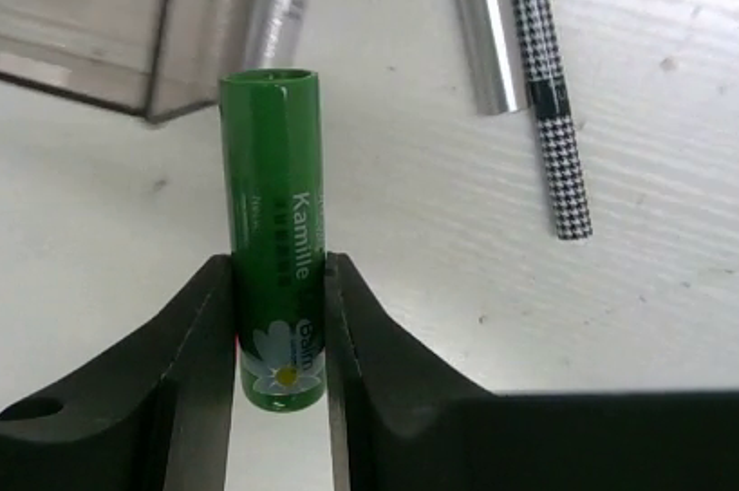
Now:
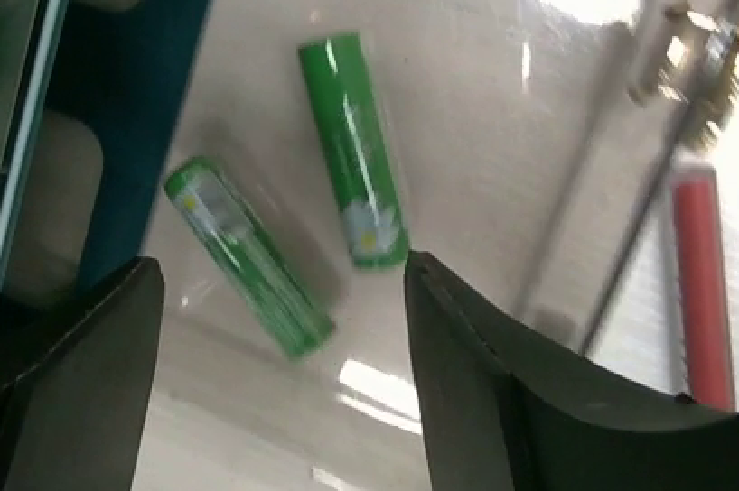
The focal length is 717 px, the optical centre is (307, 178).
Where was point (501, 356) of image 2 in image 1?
on the gripper
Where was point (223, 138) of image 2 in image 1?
out of view
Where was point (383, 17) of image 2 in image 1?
out of view
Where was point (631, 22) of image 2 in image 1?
out of view
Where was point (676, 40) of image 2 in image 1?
out of view
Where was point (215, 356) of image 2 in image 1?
out of view
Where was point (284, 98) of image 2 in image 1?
out of view
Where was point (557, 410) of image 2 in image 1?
on the gripper
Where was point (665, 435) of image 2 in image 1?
on the gripper
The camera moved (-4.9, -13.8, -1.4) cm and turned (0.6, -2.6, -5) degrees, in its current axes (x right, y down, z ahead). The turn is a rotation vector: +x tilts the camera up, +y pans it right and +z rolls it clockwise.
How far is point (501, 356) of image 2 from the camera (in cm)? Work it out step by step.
Match in image 1: it moves with the camera, so can't triangulate
Depth by eye ≈ 9.0 cm
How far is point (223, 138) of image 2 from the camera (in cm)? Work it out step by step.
Match in image 1: out of view, so can't triangulate
Depth by eye ≈ 23.3 cm
